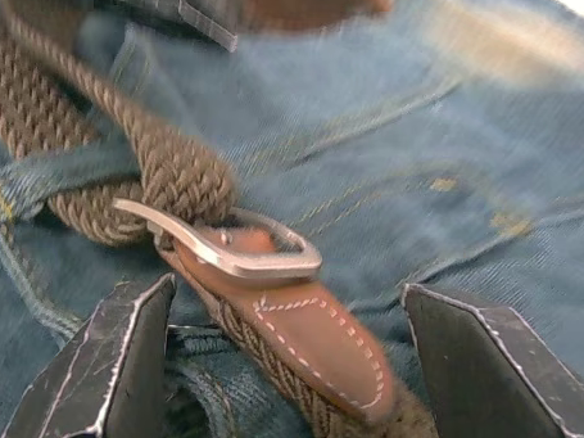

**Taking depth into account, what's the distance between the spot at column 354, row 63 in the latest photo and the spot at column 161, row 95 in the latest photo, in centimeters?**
It's about 10cm.

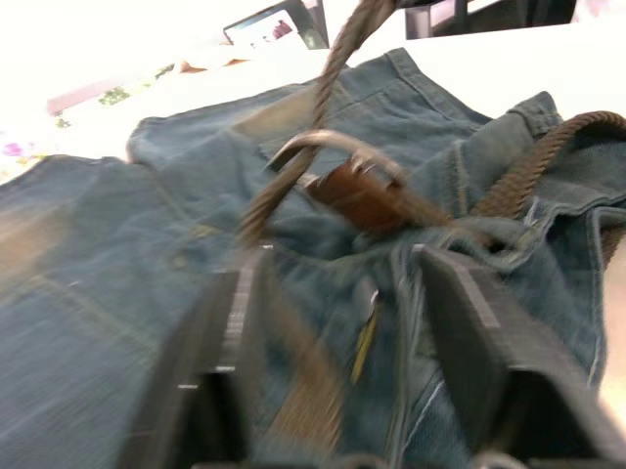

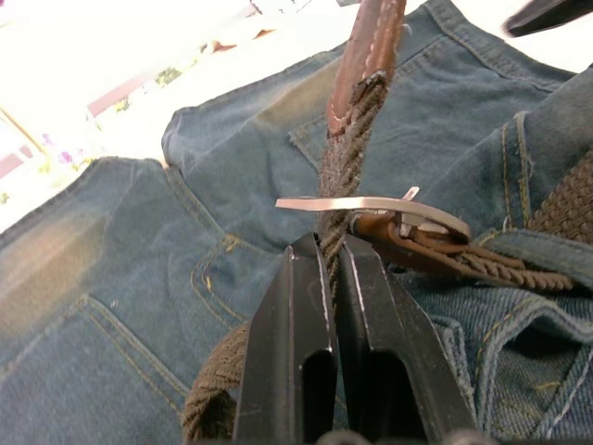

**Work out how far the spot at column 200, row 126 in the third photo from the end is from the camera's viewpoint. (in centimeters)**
19cm or so.

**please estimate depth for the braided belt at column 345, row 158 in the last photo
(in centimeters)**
Maybe 8cm.

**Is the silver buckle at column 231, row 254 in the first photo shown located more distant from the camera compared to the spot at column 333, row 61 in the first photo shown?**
no

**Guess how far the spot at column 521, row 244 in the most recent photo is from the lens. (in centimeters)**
It's 13cm away.

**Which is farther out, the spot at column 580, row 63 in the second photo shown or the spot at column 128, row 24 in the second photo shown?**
The spot at column 128, row 24 in the second photo shown is farther.

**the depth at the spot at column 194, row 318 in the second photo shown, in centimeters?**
It's 7cm away.

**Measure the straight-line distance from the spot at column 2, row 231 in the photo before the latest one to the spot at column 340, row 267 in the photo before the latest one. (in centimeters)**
It comes to 29cm.

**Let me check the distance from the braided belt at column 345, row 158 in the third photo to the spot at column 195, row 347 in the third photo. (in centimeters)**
Close to 13cm.

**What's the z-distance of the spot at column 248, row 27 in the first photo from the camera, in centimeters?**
Approximately 14cm.

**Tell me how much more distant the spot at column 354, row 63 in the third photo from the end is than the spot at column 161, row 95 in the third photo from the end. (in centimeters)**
My estimate is 6cm.

